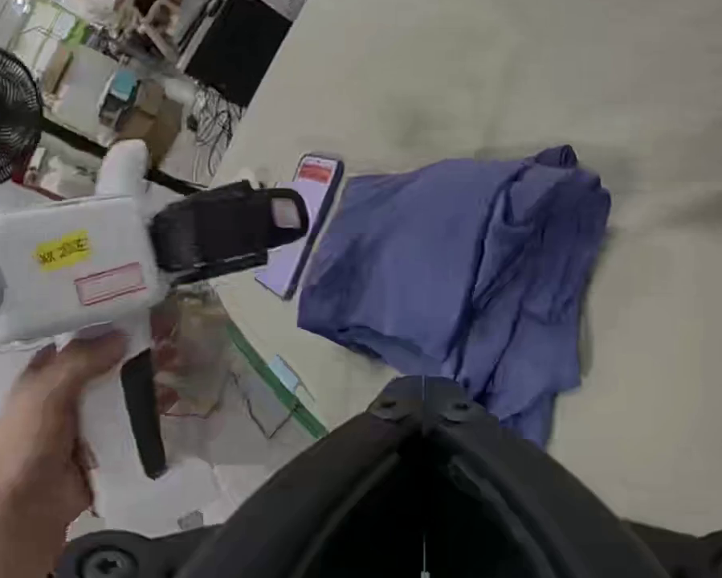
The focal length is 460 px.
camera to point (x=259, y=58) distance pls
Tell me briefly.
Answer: The camera sees point (x=259, y=58) at a depth of 158.3 cm.
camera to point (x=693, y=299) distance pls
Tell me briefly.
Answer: The camera sees point (x=693, y=299) at a depth of 22.4 cm.
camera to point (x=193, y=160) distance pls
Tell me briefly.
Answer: The camera sees point (x=193, y=160) at a depth of 241.6 cm.
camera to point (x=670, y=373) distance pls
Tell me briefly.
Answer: The camera sees point (x=670, y=373) at a depth of 22.8 cm.
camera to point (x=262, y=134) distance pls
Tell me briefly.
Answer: The camera sees point (x=262, y=134) at a depth of 65.2 cm.
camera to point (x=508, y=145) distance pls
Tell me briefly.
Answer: The camera sees point (x=508, y=145) at a depth of 33.7 cm.
